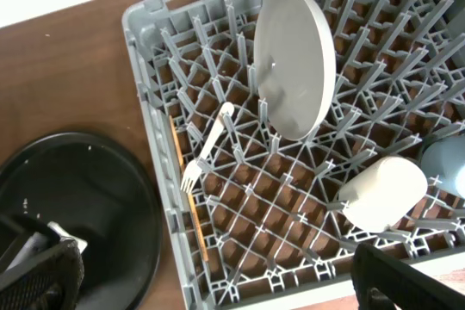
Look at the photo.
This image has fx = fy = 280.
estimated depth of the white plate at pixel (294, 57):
34.3 cm.
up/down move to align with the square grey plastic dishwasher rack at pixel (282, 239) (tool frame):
Down 20.7 cm.
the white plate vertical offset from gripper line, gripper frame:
Up 3.8 cm.
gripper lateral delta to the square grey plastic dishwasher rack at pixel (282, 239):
Right 9.9 cm.
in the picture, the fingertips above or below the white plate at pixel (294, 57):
Below.
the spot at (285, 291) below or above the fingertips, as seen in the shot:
Below.
